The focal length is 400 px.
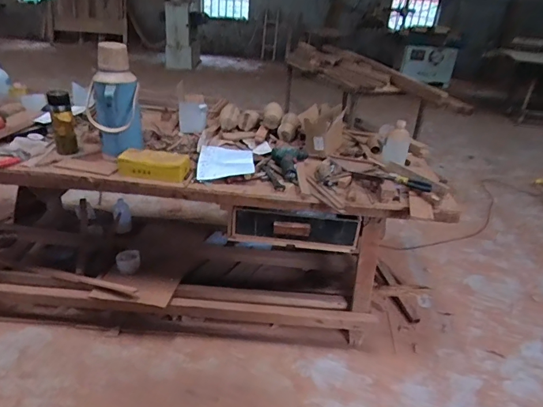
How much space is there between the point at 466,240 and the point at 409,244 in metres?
0.321

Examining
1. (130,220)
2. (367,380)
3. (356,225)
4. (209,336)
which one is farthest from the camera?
(130,220)

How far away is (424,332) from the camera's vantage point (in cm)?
171.5

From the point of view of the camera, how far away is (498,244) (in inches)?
88.48

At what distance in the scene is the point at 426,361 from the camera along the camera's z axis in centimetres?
159.5

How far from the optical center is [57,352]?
1.570m

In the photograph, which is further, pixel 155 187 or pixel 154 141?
pixel 154 141

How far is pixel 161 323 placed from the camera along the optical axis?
170.0 centimetres

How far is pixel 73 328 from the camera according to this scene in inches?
65.04

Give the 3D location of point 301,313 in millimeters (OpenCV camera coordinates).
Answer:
(119, 444, 1591)

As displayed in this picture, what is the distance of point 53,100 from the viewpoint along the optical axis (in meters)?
1.448

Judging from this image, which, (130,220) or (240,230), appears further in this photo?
(130,220)

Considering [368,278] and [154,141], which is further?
[154,141]

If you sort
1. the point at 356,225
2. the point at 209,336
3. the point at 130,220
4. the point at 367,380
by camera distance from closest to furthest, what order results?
the point at 356,225, the point at 367,380, the point at 209,336, the point at 130,220

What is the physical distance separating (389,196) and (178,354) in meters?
1.032

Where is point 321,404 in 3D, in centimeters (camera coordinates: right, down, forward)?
(18.0, 72.6, 142.8)

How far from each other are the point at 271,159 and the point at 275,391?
34.48 inches

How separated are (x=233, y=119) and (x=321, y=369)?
1.124 m

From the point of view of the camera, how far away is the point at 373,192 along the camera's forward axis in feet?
4.656

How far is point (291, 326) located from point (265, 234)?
455 mm

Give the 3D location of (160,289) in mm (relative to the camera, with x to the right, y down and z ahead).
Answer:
(-462, 359, 1645)

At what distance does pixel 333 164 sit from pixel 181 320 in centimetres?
91.1

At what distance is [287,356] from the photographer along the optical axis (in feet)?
5.243
